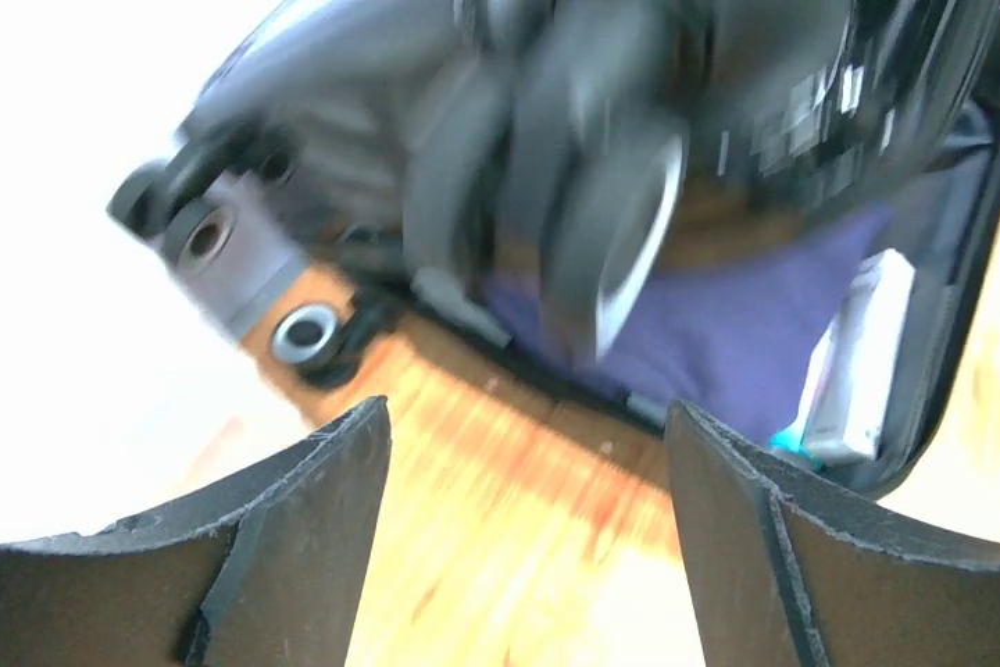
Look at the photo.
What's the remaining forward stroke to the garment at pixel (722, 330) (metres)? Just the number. 0.145
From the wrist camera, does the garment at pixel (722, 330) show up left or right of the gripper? right
